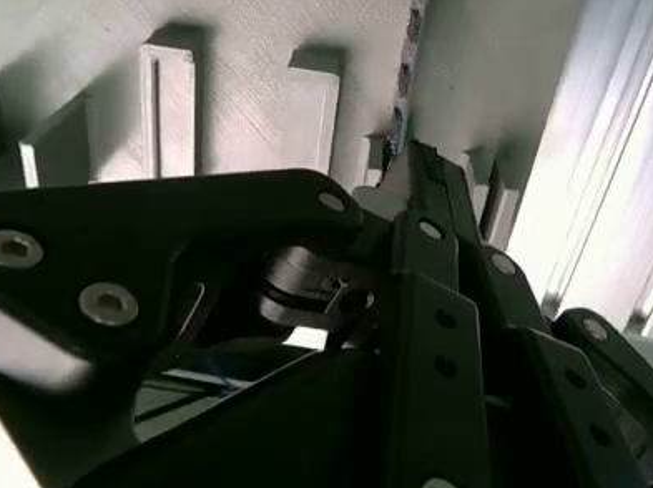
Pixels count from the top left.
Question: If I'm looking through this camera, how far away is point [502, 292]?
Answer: Depth: 5 inches.

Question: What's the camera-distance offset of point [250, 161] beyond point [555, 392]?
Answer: About 6 inches.

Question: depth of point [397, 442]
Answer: About 3 inches.

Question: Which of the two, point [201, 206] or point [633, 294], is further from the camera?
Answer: Point [633, 294] is further.

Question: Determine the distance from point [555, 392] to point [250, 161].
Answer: About 7 inches apart.

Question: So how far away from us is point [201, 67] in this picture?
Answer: The depth is 9 inches.

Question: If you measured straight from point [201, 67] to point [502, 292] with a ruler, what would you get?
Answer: Around 6 inches.

